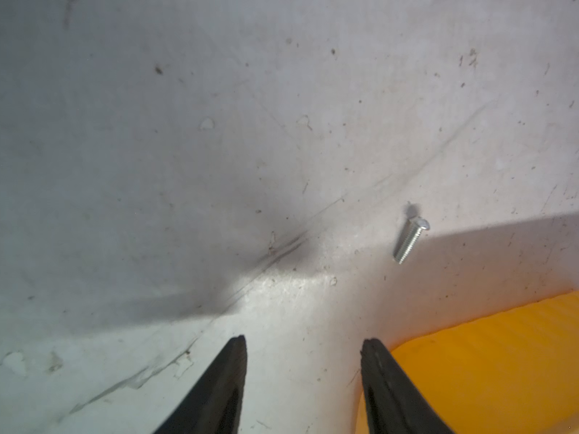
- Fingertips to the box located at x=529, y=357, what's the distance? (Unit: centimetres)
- The fingertips are 12.7 cm from the box located at x=529, y=357.
